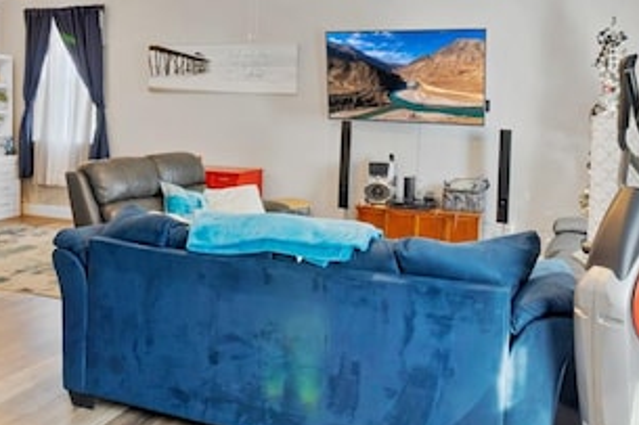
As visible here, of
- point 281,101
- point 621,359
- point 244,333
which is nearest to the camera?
point 621,359

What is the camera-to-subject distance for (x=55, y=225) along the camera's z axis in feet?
23.2

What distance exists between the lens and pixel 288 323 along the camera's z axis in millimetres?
2469

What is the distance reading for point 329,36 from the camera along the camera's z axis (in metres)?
5.94

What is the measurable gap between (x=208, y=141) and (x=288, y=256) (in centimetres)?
444

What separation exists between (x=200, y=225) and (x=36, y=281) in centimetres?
279

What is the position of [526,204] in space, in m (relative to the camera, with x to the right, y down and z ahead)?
(1.71, -0.09, 5.70)

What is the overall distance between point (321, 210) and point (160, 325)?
3.72 m

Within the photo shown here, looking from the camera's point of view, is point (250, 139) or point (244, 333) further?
point (250, 139)

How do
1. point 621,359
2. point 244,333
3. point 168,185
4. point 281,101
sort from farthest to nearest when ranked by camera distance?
point 281,101
point 168,185
point 244,333
point 621,359

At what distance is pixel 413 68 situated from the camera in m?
5.73

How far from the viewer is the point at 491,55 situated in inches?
220

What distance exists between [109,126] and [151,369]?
4909mm

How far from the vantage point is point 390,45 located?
5.78m

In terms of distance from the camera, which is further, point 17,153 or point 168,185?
point 17,153

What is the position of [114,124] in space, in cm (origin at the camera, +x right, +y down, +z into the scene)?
(-224, -96, 705)

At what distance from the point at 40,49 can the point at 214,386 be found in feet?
19.2

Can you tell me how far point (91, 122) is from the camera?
715 centimetres

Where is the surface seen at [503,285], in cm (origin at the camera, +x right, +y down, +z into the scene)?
(59, 23, 223)

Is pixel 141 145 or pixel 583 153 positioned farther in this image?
pixel 141 145

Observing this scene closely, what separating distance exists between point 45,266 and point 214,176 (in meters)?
1.67

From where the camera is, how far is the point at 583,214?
547 centimetres

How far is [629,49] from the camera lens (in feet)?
17.1
